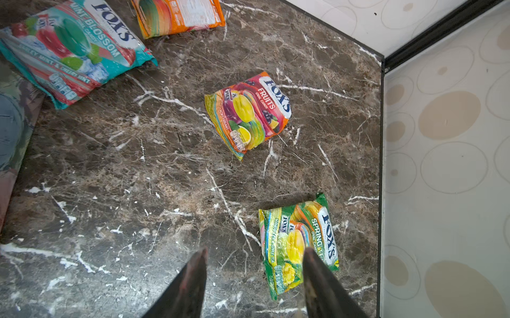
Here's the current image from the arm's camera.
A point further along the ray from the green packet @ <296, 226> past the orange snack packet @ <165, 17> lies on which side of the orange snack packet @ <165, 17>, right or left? Left.
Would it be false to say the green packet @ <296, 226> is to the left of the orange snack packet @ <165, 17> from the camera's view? Yes.
